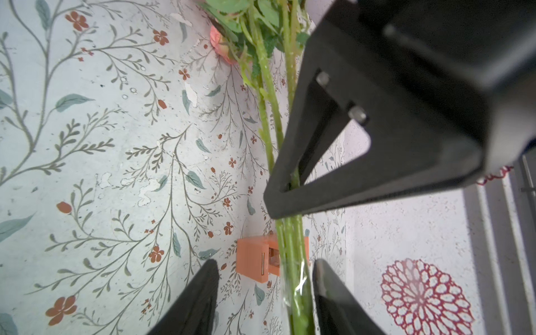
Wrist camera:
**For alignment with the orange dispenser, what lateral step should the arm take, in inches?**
left: 0.5

